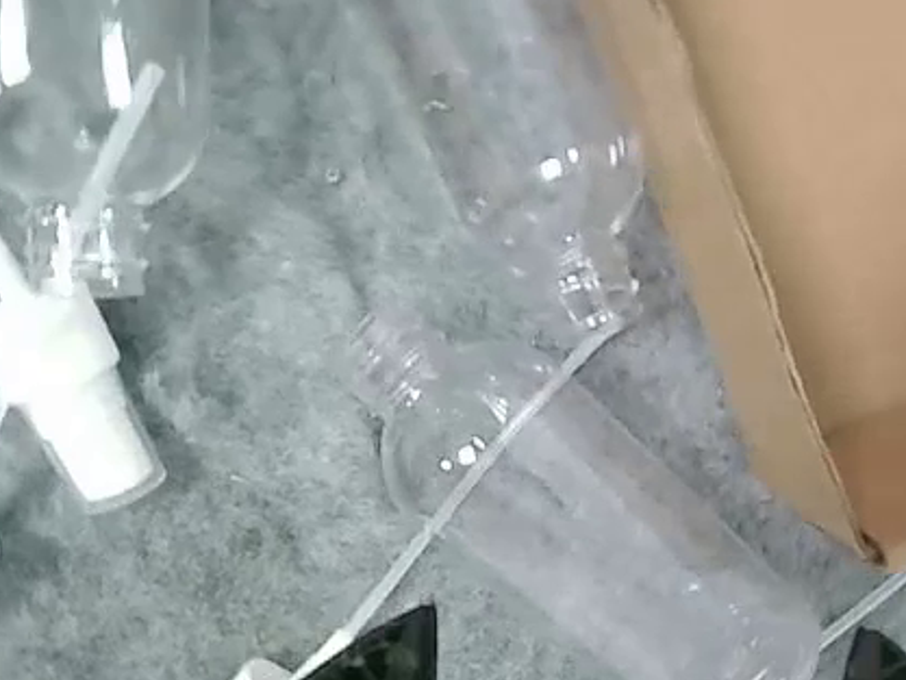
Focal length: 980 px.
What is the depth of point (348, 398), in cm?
21.1
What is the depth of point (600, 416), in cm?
21.8
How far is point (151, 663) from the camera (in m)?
0.219
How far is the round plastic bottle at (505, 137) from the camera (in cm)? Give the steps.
True size ≈ 3.7 cm
Endpoints: (440, 167), (609, 92)
Size in pixels = √((609 − 440)² + (167 − 92)²) = 185 px
Depth = focal length × true size / size in pixels = 980 × 3.7 / 185 = 19.6 cm
